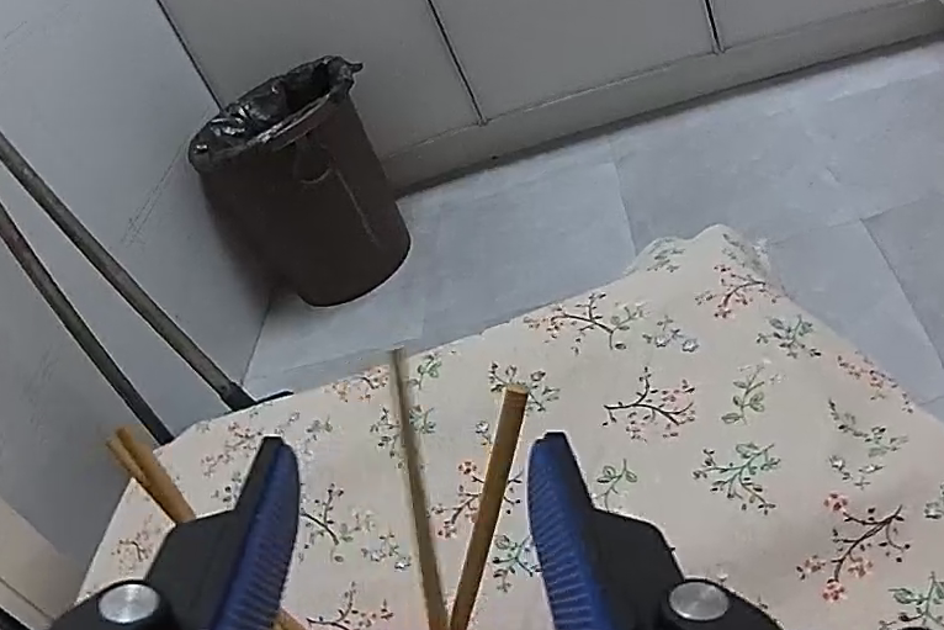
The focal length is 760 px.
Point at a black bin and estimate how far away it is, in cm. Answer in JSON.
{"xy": [288, 167], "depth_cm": 101.9}
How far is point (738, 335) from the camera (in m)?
0.440
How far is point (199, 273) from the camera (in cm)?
108.3
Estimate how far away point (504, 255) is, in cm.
109.3
